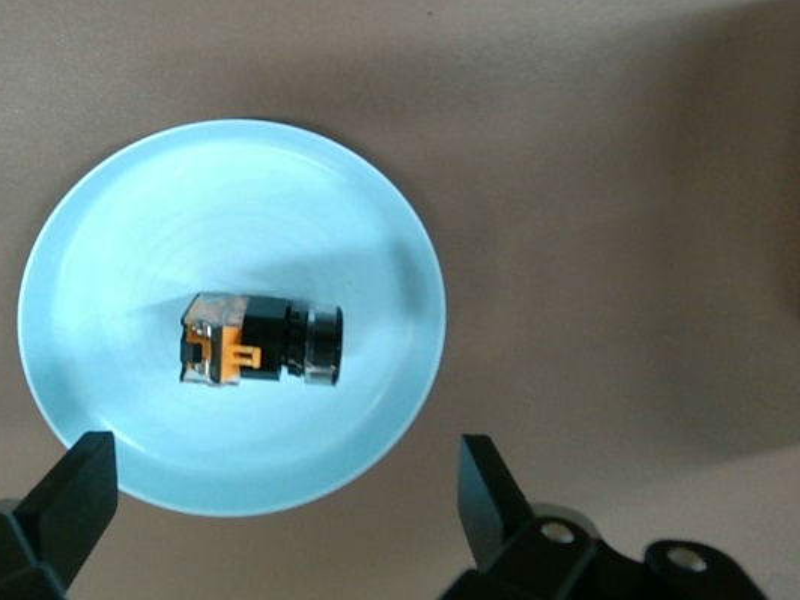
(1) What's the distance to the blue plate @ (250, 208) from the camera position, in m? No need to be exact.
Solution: 0.26 m.
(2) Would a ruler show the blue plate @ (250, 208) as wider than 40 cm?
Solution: No.
